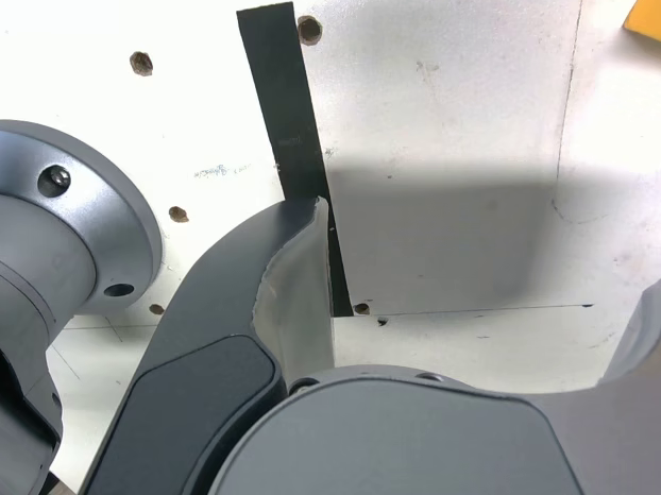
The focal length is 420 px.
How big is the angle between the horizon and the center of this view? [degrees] 53
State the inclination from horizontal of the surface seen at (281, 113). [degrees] 0
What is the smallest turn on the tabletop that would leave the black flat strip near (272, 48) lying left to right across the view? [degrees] 80
